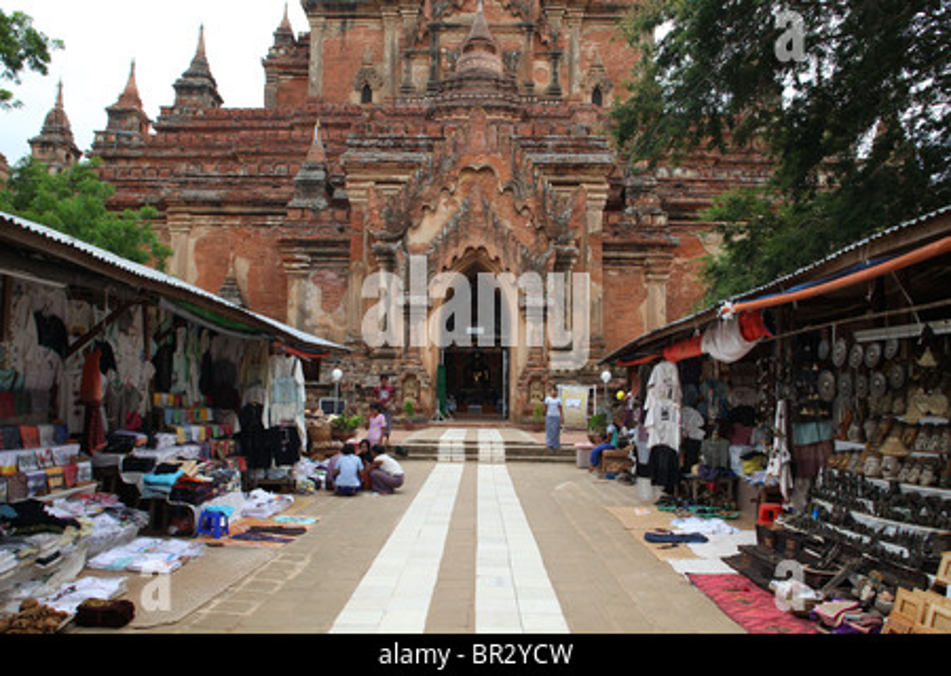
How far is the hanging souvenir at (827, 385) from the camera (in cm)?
807.8
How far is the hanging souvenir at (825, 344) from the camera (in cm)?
827.3
